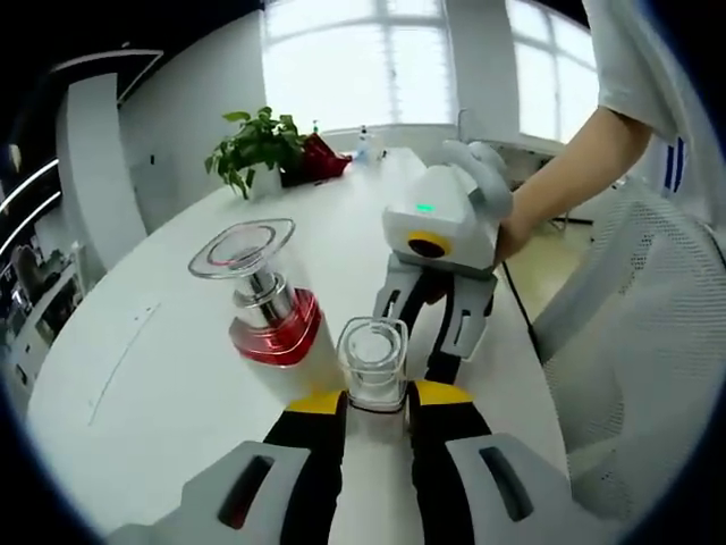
Compared to the red collar located at (x=276, y=330), how much farther from the lens is the potted plant located at (x=251, y=142) (metres)? Round it. around 0.54 meters
Based on this photo, what's the distance between the red collar located at (x=276, y=330) and the potted plant located at (x=251, y=142) (metres)? Round it. around 0.78 meters
Could you tell me how far apart pixel (x=354, y=315) and pixel (x=425, y=258) really are (metres)? Round it. around 0.14 meters
What's the distance from my viewpoint to pixel (x=382, y=193) (metres)? Round it. around 0.66 meters
Where along the depth axis is pixel (x=172, y=209), counting from the camera (metres)? Round it. around 2.33 meters
